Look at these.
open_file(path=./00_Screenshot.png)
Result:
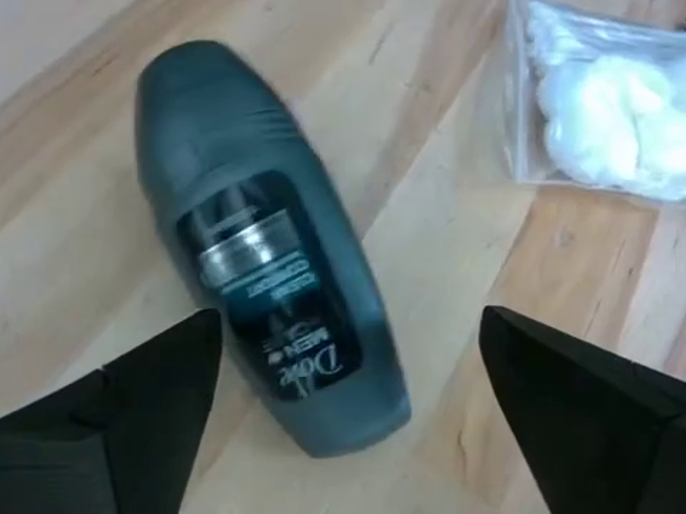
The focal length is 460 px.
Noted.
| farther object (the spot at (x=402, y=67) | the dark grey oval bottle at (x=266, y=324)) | the spot at (x=402, y=67) |
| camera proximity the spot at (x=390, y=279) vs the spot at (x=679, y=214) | the spot at (x=390, y=279) |
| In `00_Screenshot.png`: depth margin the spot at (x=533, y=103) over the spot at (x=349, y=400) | 0.08m |
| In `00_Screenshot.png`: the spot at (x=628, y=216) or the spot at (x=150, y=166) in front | the spot at (x=150, y=166) |
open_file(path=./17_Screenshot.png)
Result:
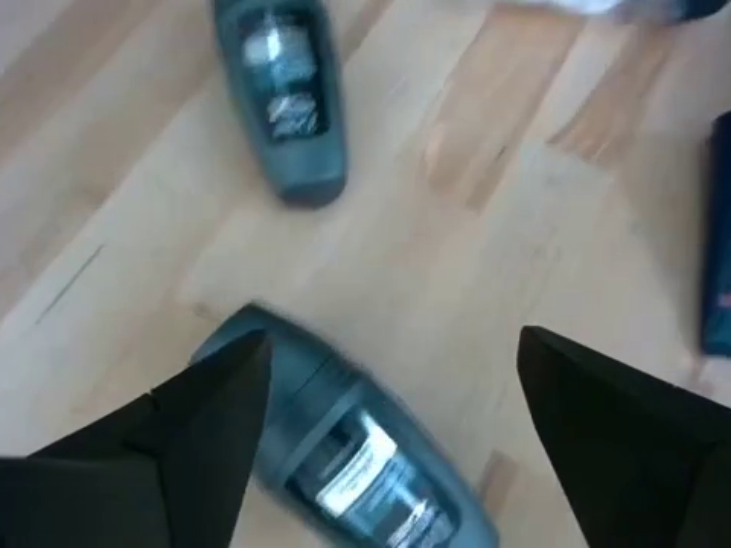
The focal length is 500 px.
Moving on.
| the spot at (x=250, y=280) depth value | 0.19m |
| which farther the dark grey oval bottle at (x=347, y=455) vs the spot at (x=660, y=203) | the spot at (x=660, y=203) |
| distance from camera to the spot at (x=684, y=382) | 0.19m |
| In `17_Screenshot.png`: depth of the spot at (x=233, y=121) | 0.21m |
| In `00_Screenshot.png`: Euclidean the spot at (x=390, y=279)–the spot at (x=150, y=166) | 0.08m |
